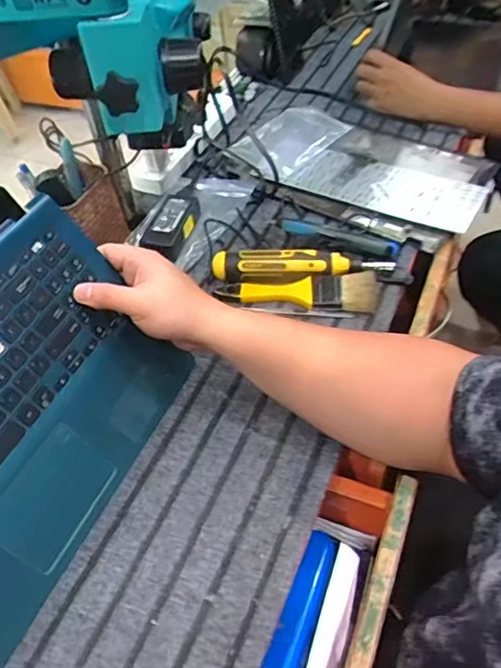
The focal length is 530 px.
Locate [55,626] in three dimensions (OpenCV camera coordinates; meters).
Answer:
(-0.157, 0.235, 0.427)

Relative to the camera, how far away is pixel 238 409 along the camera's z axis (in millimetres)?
549

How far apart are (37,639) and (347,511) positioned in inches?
11.88

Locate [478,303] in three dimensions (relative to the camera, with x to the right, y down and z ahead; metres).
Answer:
(0.437, -0.059, 1.016)

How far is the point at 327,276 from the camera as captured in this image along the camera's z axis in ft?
2.102

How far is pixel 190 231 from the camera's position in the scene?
72.1 centimetres

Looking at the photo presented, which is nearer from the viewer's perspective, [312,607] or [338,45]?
[312,607]

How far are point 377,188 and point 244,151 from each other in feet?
0.675

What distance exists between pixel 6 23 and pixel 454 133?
26.68 inches

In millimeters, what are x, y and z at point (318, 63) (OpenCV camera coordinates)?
(142, -563, 1106)

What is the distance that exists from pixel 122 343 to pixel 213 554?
214mm

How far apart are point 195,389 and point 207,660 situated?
0.252m

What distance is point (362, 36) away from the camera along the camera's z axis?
1.250 meters

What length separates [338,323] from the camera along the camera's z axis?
2.032 feet

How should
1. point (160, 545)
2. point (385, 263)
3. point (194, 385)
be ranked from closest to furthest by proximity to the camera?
point (160, 545), point (194, 385), point (385, 263)

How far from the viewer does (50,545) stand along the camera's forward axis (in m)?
0.450

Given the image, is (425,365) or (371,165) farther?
(371,165)

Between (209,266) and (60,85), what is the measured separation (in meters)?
0.257

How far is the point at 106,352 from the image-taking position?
1.661 feet

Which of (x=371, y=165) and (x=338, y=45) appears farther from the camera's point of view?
(x=338, y=45)

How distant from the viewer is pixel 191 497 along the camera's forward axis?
19.29 inches

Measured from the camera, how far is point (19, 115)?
101.13 inches

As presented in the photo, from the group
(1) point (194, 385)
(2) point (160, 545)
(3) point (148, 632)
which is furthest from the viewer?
(1) point (194, 385)
